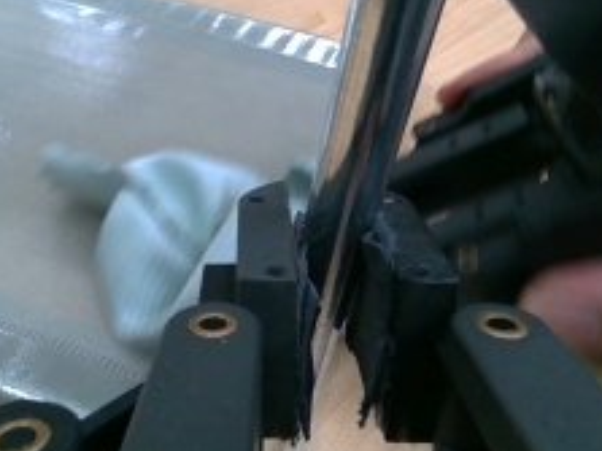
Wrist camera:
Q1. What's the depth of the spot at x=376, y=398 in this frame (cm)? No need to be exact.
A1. 9 cm

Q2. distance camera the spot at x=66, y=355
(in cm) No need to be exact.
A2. 17 cm

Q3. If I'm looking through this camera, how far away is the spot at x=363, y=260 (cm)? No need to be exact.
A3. 9 cm

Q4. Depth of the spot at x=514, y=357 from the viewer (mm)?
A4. 69 mm

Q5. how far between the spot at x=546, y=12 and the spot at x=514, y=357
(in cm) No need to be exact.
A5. 9 cm

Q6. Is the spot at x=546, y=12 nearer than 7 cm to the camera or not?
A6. no

